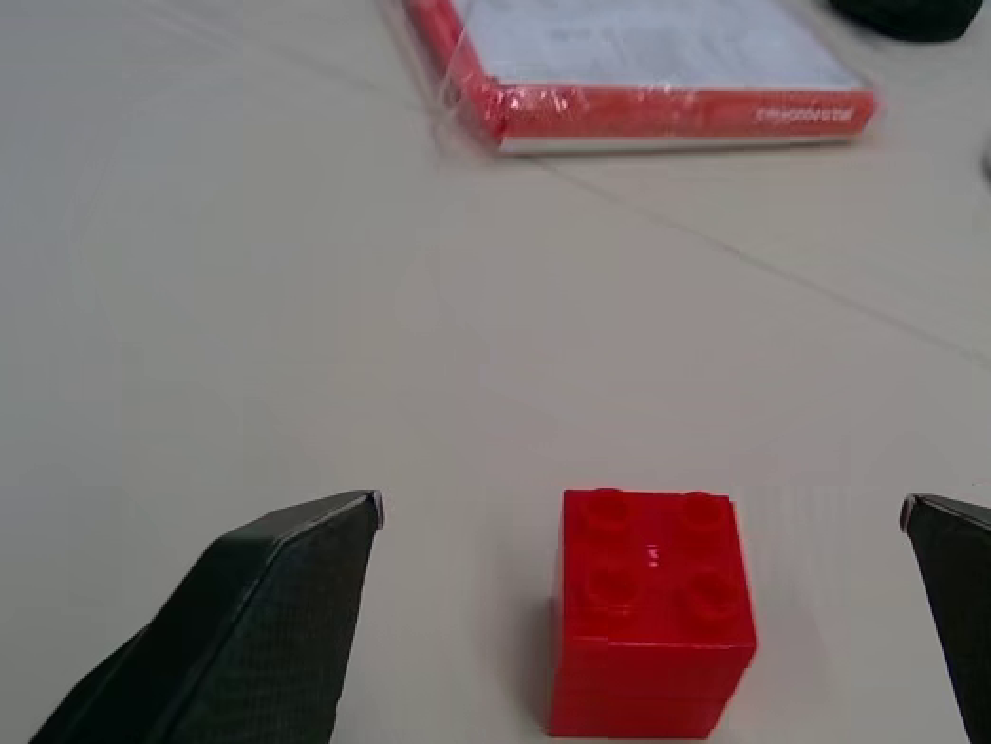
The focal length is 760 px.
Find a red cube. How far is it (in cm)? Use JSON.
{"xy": [650, 608], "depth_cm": 12.5}
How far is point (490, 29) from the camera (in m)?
0.301
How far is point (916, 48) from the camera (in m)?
0.451
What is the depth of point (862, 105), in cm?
33.2
